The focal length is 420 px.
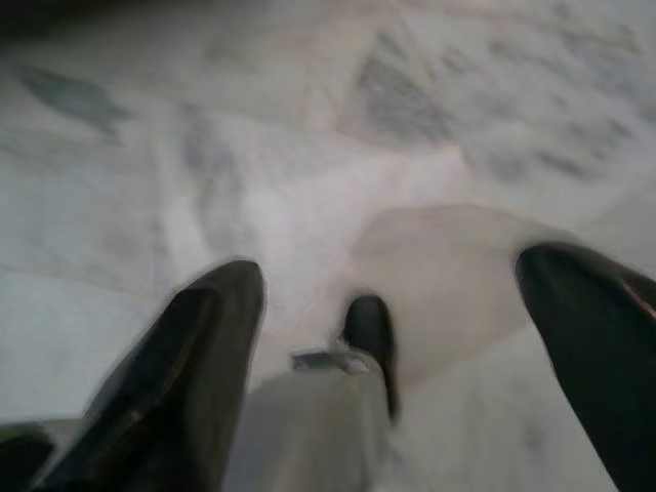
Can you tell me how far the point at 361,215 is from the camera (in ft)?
2.119

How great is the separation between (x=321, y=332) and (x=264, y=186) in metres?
0.251

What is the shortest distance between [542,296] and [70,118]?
1.006m

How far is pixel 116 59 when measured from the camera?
86.5 centimetres

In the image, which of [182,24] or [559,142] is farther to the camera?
[182,24]

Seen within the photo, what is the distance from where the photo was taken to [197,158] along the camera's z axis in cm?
69.9

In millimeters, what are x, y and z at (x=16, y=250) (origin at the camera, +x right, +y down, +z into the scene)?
(-600, 6, 779)

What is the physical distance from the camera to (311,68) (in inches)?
27.31

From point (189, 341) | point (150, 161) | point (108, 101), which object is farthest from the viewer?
point (108, 101)

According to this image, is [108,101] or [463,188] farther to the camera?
[108,101]

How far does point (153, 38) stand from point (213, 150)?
0.371 m

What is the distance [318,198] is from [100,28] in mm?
669

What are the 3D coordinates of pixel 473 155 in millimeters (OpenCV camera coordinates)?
(229, -145, 644)

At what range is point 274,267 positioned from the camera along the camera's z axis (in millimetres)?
649

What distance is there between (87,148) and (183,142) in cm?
24.6

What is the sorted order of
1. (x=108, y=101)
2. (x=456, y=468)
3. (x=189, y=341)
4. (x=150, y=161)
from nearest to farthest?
(x=189, y=341), (x=456, y=468), (x=150, y=161), (x=108, y=101)

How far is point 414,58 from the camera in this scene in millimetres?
660

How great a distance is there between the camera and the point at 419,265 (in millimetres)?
638

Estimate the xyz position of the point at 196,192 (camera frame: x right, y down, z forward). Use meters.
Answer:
(-0.220, -0.091, 0.677)

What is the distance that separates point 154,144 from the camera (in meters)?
0.750

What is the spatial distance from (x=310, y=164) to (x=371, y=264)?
0.189 m

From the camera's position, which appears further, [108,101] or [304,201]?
[108,101]

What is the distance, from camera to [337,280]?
643 mm
